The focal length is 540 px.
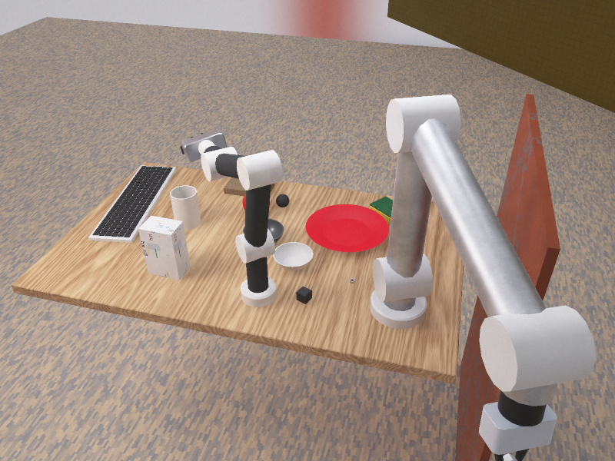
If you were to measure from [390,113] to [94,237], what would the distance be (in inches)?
38.26

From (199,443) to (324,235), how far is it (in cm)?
88.7

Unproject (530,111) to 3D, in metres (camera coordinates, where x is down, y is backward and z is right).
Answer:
(-0.307, -1.402, 0.575)

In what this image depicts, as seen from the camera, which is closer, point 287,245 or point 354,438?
point 287,245

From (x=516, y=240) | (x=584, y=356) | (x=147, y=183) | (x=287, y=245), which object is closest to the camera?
(x=584, y=356)

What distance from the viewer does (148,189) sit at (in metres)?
1.79

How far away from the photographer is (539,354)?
709mm

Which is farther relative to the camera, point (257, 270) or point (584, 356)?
point (257, 270)

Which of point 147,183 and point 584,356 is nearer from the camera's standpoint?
point 584,356

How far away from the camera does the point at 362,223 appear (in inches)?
65.02

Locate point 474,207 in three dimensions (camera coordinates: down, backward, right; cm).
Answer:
(-3.8, -87.2, 26.9)

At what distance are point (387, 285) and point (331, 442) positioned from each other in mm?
903

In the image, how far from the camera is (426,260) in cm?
125.7

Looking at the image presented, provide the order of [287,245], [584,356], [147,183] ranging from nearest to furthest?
[584,356] → [287,245] → [147,183]

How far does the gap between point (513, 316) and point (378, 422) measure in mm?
1329

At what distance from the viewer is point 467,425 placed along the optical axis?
1.64 m

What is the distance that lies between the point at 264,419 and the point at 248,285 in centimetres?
81.7

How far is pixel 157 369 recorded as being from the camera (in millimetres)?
2150

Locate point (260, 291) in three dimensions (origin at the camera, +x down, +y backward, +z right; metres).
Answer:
(0.152, -1.350, -0.118)

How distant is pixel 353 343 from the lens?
1260mm

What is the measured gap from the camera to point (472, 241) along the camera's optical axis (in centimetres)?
84.4

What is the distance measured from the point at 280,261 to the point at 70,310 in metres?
1.38

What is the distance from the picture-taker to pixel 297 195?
1.79 m
